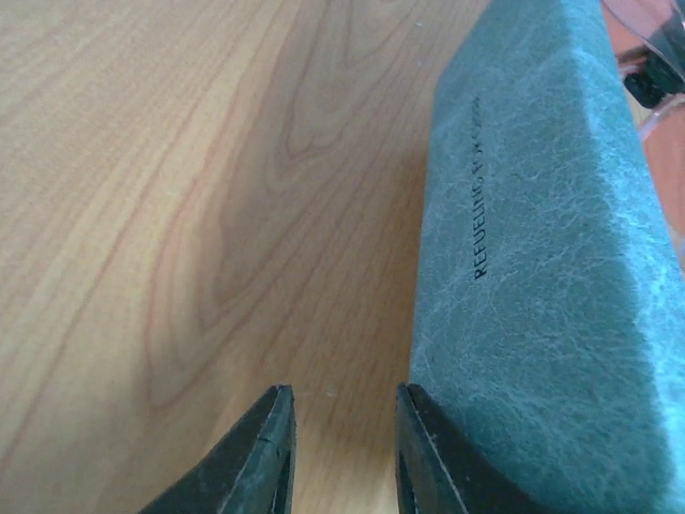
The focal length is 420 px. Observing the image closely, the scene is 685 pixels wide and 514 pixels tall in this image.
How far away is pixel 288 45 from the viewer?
0.19 m

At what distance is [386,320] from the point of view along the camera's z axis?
0.14 meters

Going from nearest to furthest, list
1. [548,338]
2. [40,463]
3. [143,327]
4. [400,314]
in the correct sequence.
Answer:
[548,338], [40,463], [143,327], [400,314]

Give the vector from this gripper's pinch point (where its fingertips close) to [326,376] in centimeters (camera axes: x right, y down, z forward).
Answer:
(-0.5, 0.1, 3.2)

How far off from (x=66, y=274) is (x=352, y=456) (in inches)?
3.80

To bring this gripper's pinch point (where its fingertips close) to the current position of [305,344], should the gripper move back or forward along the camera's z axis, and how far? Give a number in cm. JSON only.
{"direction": "forward", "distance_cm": 3.5}

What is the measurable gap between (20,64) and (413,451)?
0.18 meters

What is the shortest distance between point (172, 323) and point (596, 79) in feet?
0.40

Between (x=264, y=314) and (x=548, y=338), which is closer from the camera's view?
(x=548, y=338)

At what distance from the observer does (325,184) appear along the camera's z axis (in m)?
0.16

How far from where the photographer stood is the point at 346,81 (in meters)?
0.19

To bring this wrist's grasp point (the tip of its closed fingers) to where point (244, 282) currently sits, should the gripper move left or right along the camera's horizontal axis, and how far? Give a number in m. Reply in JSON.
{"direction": "left", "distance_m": 0.031}

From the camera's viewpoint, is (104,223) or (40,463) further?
(104,223)

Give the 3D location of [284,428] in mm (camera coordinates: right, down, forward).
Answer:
(-11, 33, 81)

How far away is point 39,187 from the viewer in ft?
0.42

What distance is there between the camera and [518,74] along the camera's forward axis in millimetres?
110

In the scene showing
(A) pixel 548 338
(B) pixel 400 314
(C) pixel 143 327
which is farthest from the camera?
(B) pixel 400 314

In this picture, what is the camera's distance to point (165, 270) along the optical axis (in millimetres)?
128

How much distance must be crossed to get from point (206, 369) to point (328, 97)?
12.7 centimetres

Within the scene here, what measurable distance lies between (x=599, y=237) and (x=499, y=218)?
0.03 metres

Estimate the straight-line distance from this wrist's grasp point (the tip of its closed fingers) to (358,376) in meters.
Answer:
0.04

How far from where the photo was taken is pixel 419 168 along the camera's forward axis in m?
0.18

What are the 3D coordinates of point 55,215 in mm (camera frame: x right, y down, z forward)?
(-86, -13, 126)

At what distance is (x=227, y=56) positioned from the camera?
0.18 meters

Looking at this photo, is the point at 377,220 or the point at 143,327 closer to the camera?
the point at 143,327

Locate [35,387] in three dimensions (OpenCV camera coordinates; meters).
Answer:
(-0.076, 0.032, 0.104)

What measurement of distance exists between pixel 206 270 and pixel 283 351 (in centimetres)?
3.5
